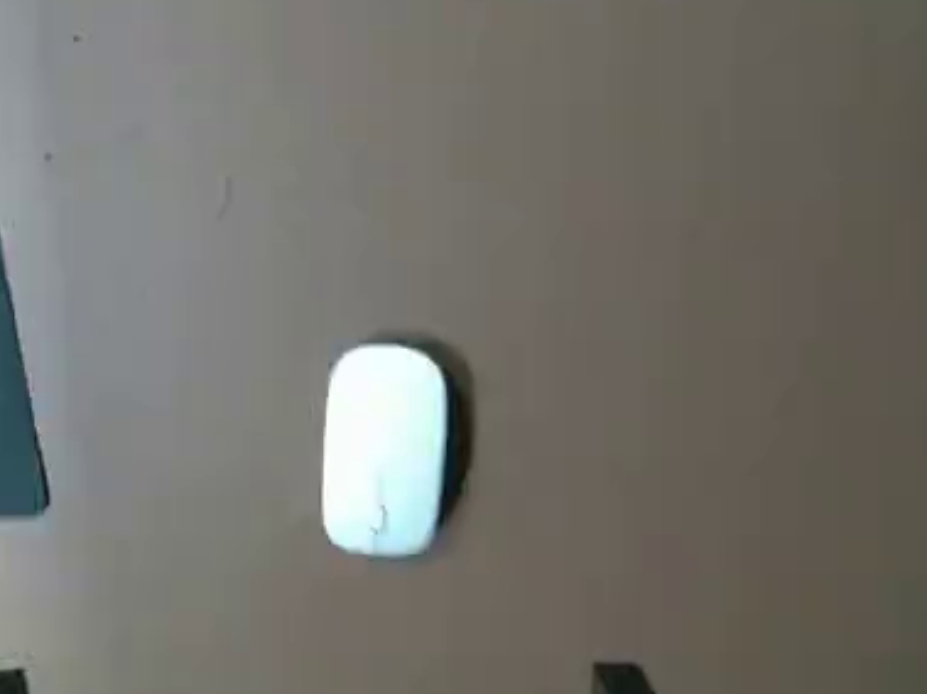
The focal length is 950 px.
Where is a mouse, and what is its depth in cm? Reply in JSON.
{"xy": [386, 449], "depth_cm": 45.6}
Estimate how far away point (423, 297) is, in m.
0.455
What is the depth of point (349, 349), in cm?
46.5
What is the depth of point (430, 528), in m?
0.469
